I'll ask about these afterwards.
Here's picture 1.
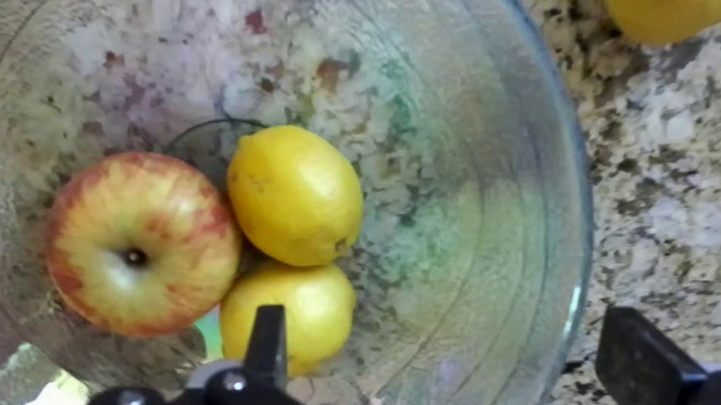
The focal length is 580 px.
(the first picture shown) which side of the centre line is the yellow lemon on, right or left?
right
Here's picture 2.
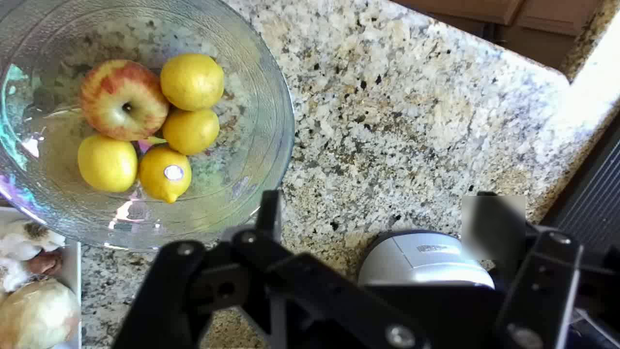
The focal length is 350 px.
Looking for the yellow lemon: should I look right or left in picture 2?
left
